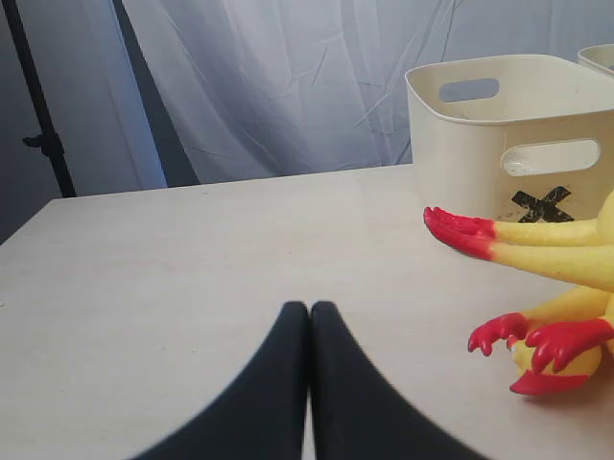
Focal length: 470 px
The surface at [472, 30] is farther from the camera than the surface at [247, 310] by 28.7 cm.
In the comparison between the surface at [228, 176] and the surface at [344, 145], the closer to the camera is the surface at [344, 145].
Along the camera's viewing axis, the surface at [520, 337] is 28.9 cm out.
